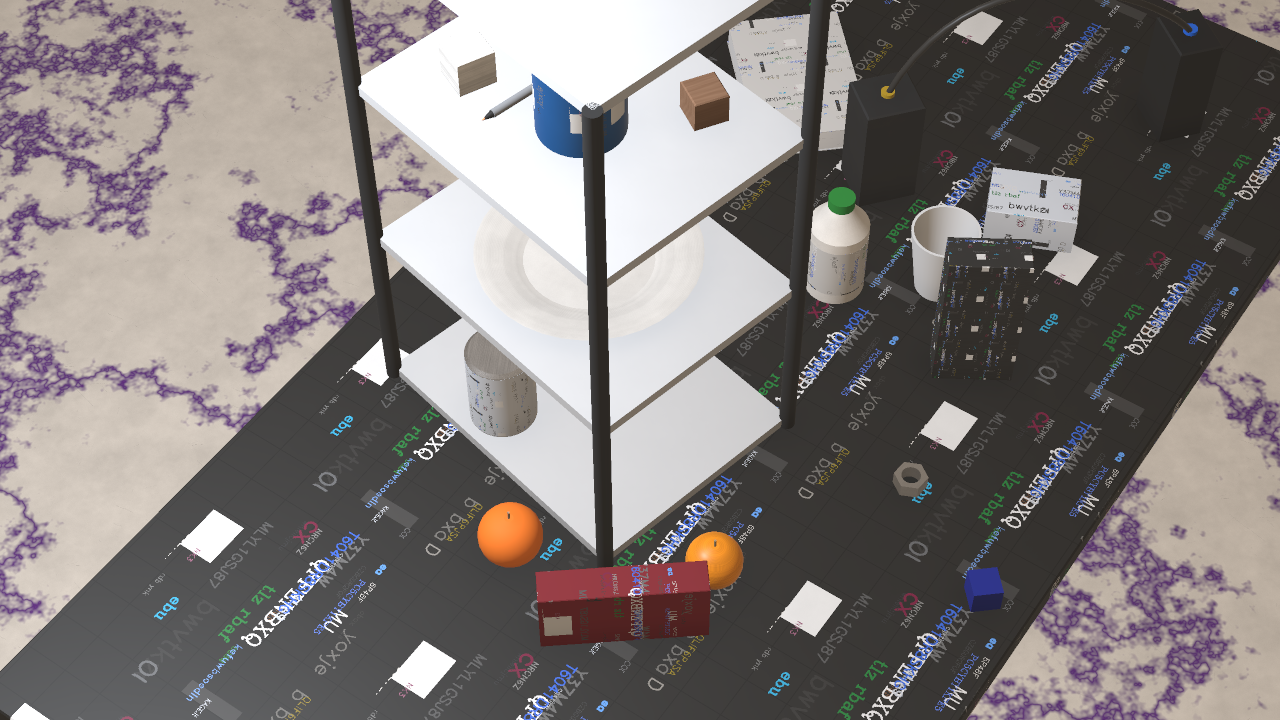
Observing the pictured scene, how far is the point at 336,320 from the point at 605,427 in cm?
143.4

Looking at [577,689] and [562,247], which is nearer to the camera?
[562,247]

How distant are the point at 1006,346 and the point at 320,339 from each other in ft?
4.484

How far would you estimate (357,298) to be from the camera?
352.7 cm

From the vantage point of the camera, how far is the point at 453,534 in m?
2.368

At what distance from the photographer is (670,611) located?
7.376 feet

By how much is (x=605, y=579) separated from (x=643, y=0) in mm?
624

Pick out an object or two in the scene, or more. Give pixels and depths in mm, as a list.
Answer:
- cube [983, 589]: 2287 mm
- box [981, 307]: 2394 mm

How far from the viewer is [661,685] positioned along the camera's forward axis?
225.5 cm

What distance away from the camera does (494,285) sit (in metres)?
2.257

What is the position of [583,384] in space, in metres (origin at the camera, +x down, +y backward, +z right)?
(0.024, -2.197, -0.055)

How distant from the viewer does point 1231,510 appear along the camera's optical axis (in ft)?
10.740

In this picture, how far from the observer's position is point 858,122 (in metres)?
2.574

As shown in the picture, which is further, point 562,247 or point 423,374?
point 423,374

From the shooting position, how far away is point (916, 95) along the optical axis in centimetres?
255.7

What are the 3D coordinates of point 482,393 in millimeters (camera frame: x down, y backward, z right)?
(35, -2372, -167)

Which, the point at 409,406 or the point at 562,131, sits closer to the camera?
the point at 562,131

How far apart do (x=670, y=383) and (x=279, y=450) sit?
1.602 feet
